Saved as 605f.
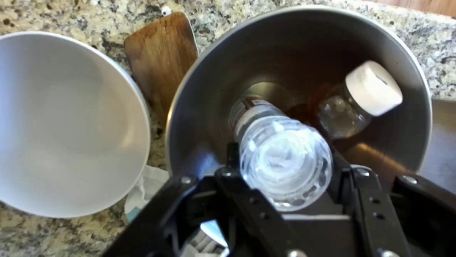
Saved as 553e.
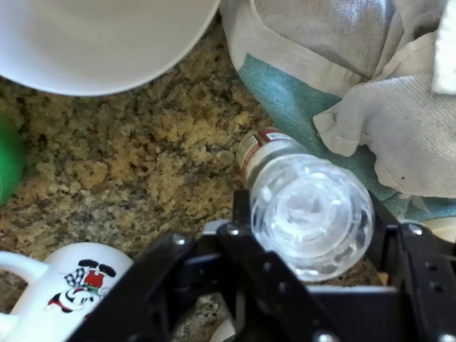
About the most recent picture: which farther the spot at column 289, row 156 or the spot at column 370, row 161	The spot at column 370, row 161
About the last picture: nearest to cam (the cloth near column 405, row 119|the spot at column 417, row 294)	The spot at column 417, row 294
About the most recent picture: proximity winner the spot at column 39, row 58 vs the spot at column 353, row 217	The spot at column 353, row 217
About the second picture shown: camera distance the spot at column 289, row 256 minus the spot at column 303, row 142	-12 centimeters
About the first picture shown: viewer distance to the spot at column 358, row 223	9 centimeters
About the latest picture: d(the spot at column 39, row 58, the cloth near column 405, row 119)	22 centimeters
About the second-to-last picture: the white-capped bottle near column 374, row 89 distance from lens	18 centimeters
